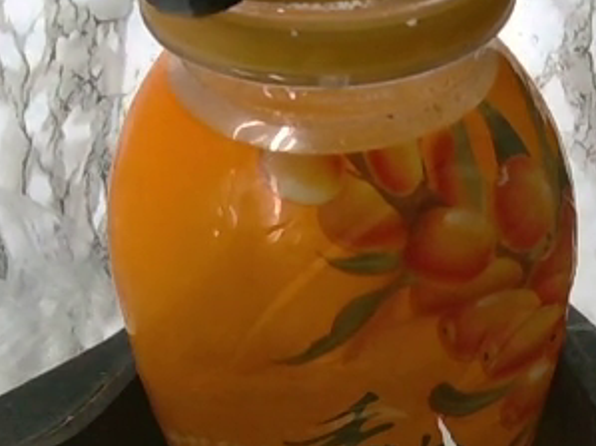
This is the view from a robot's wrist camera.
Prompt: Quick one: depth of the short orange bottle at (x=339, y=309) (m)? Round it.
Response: 0.08 m

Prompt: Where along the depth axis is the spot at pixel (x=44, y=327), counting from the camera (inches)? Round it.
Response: 13 in

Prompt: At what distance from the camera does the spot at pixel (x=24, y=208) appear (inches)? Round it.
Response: 13 in

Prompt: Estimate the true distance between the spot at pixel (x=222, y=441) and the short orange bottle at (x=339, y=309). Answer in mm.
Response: 25 mm

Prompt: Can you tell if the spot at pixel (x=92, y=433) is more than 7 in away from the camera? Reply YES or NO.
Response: NO

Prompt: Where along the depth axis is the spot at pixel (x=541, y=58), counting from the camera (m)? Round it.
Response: 0.31 m

